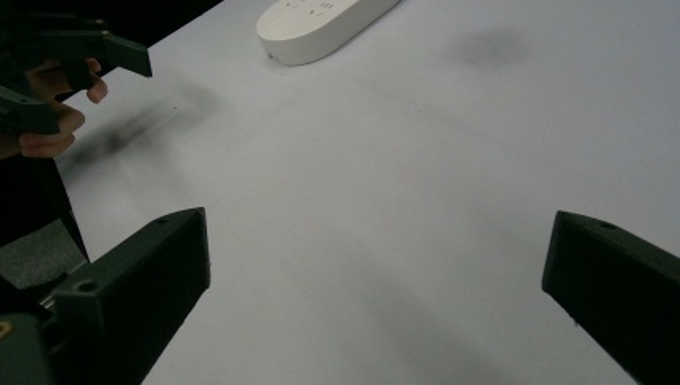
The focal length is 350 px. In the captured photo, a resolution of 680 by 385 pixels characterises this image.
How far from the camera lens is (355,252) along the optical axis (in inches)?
8.19

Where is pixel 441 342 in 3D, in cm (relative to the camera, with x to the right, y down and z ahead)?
(4.9, 7.2, 16.6)

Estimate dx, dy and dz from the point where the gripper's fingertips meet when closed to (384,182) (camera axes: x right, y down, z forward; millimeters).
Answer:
(21, -13, 120)

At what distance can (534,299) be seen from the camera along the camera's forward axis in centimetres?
16.4

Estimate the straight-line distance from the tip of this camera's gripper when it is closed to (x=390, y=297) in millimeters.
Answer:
91

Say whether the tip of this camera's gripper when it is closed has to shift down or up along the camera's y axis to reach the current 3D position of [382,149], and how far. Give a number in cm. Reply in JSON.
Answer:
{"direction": "up", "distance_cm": 3.7}

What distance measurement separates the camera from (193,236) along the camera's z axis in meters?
0.084

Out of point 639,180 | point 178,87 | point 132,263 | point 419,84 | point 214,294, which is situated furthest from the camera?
point 178,87

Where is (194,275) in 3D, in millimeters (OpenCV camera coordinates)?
(-35, 20, 85)

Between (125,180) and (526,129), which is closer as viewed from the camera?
(526,129)

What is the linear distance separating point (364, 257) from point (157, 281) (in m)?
0.144

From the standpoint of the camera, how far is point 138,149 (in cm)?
34.8

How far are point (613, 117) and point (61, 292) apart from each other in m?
0.267

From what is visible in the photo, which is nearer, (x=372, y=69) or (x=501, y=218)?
(x=501, y=218)

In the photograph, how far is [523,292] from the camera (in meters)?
0.168

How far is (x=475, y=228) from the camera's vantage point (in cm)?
19.4

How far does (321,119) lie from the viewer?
29.0 cm

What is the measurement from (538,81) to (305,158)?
176mm

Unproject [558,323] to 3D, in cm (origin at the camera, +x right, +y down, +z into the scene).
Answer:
(9.9, 5.9, 15.6)

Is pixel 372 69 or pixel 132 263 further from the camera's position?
pixel 372 69

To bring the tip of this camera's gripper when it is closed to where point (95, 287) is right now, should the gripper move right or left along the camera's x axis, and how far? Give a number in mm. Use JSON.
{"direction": "left", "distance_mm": 50}

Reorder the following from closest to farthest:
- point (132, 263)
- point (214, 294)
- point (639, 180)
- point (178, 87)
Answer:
point (132, 263) < point (639, 180) < point (214, 294) < point (178, 87)

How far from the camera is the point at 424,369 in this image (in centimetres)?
16.1

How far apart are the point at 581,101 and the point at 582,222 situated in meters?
0.186

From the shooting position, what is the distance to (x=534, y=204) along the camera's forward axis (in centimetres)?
19.2

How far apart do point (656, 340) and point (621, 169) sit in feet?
0.529

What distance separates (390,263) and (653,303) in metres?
0.137
